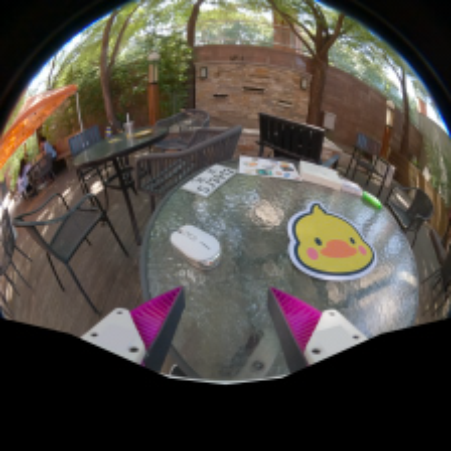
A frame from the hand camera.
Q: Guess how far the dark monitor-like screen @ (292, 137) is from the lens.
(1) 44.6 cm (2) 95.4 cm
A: 2
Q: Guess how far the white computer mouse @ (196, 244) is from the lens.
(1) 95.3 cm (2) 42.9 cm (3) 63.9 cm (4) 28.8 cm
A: 4
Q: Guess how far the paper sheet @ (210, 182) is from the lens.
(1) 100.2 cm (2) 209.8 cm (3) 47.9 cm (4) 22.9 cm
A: 3
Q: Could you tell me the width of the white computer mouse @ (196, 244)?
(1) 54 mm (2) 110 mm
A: 1
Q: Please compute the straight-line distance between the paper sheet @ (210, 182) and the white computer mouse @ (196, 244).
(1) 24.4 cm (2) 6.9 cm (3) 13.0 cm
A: 1
